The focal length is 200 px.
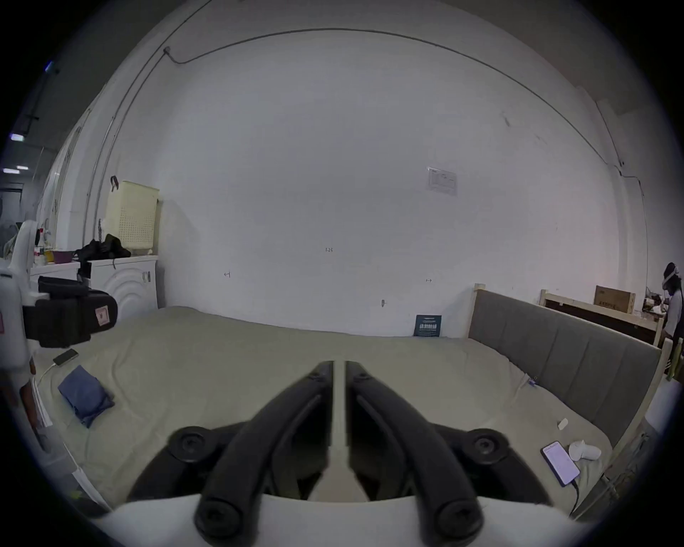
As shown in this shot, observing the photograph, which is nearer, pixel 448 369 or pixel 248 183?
pixel 448 369

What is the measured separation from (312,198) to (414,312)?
922mm

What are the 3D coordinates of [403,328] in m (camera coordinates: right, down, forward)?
(0.382, 0.338, 1.192)

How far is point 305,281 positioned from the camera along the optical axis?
116.7 cm

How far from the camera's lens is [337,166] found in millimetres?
1107

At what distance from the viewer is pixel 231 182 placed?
1.113 metres

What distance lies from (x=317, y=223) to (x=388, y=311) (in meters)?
0.664

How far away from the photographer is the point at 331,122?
3.524 feet

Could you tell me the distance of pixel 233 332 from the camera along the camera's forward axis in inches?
37.17

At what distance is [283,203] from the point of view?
1.128 metres

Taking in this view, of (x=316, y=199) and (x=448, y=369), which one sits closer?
(x=448, y=369)

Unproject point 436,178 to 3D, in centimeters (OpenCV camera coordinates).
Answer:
(60.4, -60.9, 111.1)

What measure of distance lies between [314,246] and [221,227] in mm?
639

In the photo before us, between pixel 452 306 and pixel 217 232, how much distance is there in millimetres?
1603

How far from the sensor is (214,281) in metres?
1.168

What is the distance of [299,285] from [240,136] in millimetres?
1125

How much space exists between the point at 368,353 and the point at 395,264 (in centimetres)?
53.9

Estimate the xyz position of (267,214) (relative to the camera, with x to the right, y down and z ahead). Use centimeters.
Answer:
(-44.8, -35.5, 113.4)

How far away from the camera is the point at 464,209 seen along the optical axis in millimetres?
1128

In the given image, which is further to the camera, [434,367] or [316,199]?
[316,199]

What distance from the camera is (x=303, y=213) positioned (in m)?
1.134
